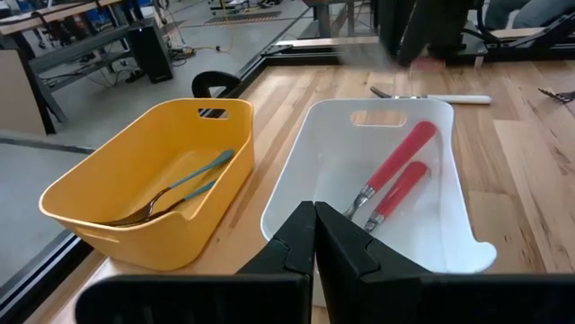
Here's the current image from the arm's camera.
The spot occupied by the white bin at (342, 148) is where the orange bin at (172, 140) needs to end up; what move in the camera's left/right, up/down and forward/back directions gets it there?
221mm right, 14mm down, 55mm back
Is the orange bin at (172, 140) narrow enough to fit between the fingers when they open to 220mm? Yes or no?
yes
